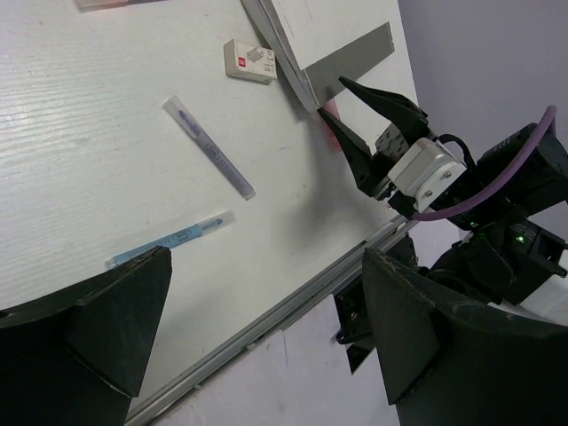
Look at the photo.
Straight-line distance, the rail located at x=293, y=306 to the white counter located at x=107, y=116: 10.5 in.
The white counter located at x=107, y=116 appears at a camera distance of 10.6 in.
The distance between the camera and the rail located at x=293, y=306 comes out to 15.6 in.
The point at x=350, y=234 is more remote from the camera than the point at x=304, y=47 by 3.8 in.
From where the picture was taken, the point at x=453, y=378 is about 2.8 in away.
